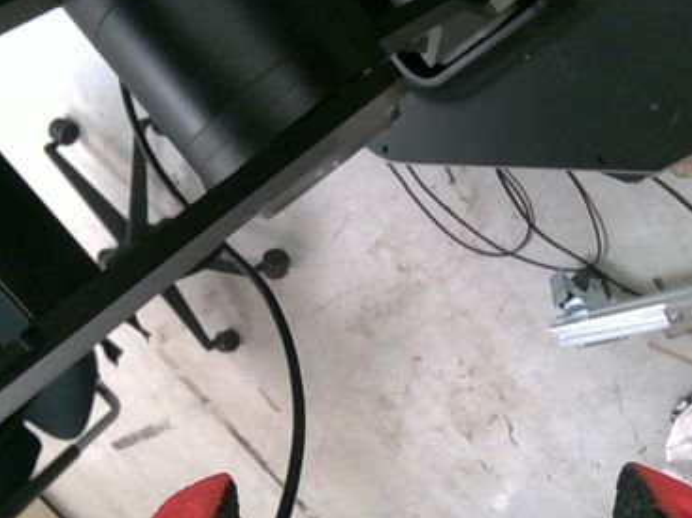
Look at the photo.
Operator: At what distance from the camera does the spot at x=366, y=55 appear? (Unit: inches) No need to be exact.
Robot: about 15 in
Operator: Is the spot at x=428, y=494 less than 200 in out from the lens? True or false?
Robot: true
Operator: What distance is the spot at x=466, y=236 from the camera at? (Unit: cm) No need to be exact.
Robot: about 137 cm
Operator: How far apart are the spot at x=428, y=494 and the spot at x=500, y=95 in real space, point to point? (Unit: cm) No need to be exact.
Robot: about 142 cm
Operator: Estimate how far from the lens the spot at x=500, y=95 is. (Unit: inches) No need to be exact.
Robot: about 31 in
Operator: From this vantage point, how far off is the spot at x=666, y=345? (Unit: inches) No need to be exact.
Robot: about 49 in
